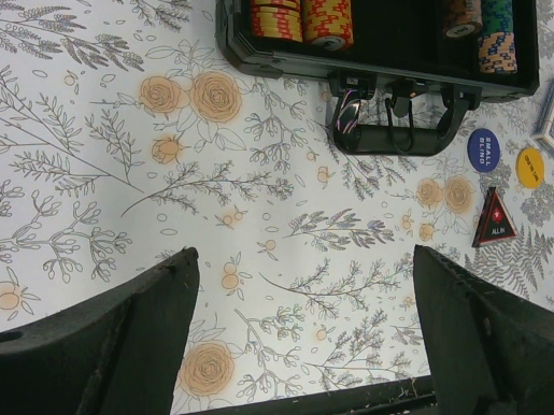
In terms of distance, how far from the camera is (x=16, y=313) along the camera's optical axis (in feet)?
0.880

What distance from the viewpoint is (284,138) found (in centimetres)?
34.3

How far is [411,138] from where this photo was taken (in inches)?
14.35

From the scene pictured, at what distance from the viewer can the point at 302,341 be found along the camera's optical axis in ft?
1.137

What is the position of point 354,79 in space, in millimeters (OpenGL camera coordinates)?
(60, 99, -320)

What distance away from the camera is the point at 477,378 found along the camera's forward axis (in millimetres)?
89

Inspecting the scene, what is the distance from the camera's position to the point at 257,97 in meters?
0.334

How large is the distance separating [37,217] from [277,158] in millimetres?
170

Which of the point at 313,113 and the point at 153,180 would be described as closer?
the point at 153,180

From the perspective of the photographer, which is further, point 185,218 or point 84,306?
point 185,218

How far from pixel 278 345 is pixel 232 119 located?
181 millimetres

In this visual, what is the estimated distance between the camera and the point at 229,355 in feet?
1.055

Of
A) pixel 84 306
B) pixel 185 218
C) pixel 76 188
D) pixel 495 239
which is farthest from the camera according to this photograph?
pixel 495 239

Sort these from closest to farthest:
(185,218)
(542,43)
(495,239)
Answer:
(185,218)
(495,239)
(542,43)

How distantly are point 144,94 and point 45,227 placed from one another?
0.109 m

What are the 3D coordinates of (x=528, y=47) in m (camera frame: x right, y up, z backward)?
(0.255, 0.162, -0.403)

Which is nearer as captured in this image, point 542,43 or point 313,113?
point 313,113

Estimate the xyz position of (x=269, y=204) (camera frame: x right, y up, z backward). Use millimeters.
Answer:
(-6, 2, -337)

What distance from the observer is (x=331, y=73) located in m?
0.320

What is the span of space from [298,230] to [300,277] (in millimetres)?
39

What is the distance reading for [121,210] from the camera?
0.293m

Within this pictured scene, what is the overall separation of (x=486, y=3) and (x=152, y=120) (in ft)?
1.095

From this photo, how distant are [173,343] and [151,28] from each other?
0.824 feet
